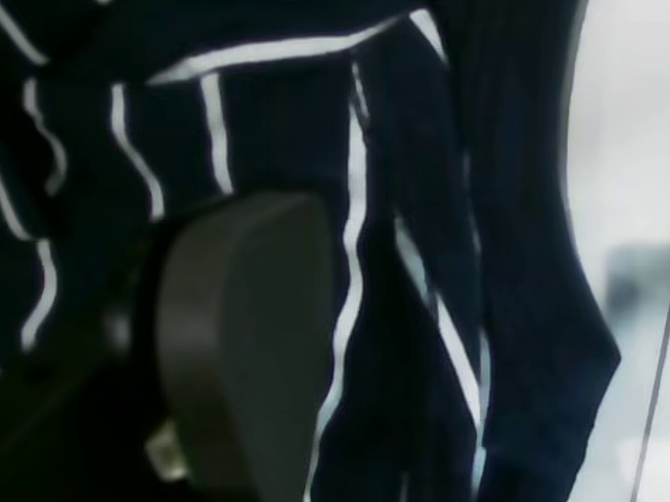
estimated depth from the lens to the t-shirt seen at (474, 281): 146 millimetres
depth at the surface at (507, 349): 148 millimetres
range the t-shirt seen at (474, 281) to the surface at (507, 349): 15 millimetres
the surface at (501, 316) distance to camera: 147 millimetres
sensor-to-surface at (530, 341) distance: 147 millimetres
